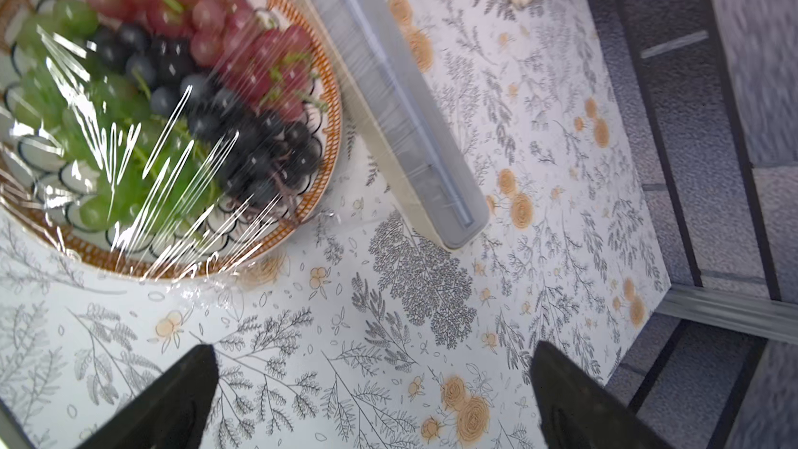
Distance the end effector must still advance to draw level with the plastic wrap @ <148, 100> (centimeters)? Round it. Around 13 cm
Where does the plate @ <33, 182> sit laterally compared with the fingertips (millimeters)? Left 184 mm
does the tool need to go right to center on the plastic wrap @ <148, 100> No
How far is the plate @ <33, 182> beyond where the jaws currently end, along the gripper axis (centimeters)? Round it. Around 9 cm
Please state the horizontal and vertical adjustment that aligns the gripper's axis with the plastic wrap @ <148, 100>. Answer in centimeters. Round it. Left 13 cm, up 4 cm
